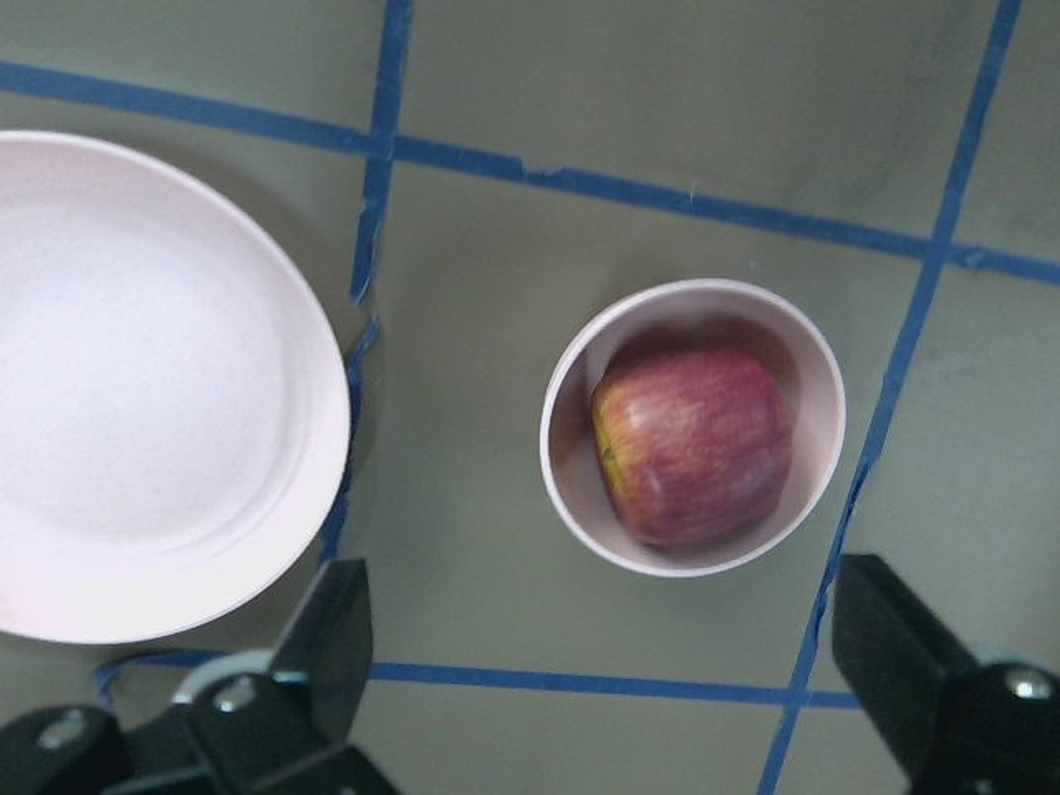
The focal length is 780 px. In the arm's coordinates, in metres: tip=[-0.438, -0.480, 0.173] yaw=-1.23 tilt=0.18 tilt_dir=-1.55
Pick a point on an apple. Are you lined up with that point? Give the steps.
Apple: pixel (689, 423)
Spot straight below the gripper: (509, 380)
Offset right in the image ~ 0.057 m
Offset up in the image ~ -0.002 m
Image right, in the arm's axes = (cos(yaw), sin(yaw)) = (cos(-1.23), sin(-1.23)) = (0.334, -0.942)
Image up, in the arm's axes = (-sin(yaw), cos(yaw)) = (0.942, 0.334)
Move = offset right * image right + offset up * image up = 0.057 * (0.334, -0.942) + (-0.002) * (0.942, 0.334) = (0.017, -0.054) m
Target = tip + move = (-0.438, -0.480) + (0.017, -0.054) = (-0.421, -0.534) m
Length of the move = sqrt(0.017**2 + (-0.054)**2) = 0.057 m
Lined up (within 0.02 m)? 0.057 >= 0.02, so no
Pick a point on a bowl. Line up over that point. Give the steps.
Bowl: pixel (713, 313)
Spot straight below the gripper: (509, 380)
Offset right in the image ~ 0.077 m
Offset up in the image ~ 0.030 m
Image right, in the arm's axes = (cos(yaw), sin(yaw)) = (cos(-1.23), sin(-1.23)) = (0.334, -0.942)
Image up, in the arm's axes = (-sin(yaw), cos(yaw)) = (0.942, 0.334)
Move = offset right * image right + offset up * image up = 0.077 * (0.334, -0.942) + 0.030 * (0.942, 0.334) = (0.054, -0.063) m
Target = tip + move = (-0.438, -0.480) + (0.054, -0.063) = (-0.384, -0.543) m
Length of the move = sqrt(0.054**2 + (-0.063)**2) = 0.083 m
Lined up to begin with (within 0.02 m)? 0.083 >= 0.02, so no
